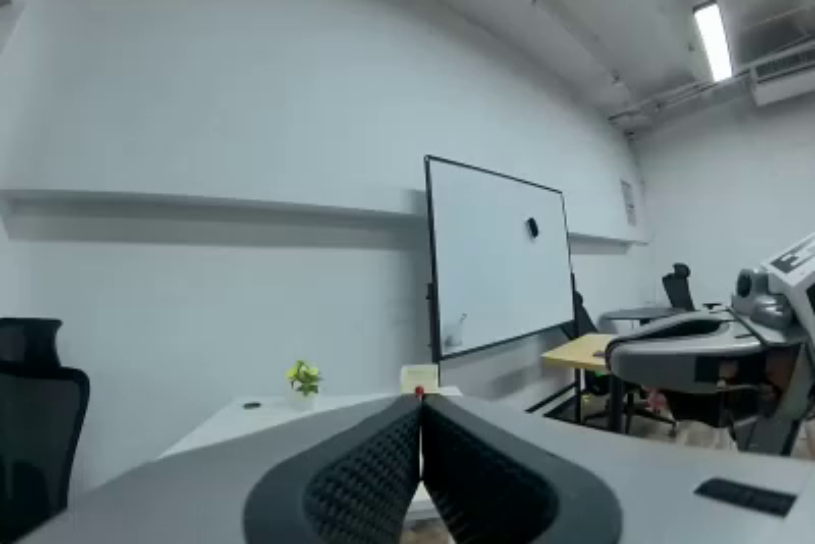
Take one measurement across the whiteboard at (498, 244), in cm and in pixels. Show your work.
Physical size ≈ 92.8 cm
Opposite edges: (496, 171), (503, 344)
Apparent size = sqrt((503 - 496)^2 + (344 - 171)^2) = 173 px
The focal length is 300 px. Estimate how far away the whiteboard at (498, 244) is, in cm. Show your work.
Depth = focal length * physical size / apparent size = 300 * 92.8 / 173 = 160.9 cm
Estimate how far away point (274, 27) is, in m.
1.210
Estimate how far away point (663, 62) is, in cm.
257.5
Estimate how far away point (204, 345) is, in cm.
101.4
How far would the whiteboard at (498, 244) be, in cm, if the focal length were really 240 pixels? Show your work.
Depth = focal length * physical size / apparent size = 240 * 92.8 / 173 = 128.7 cm
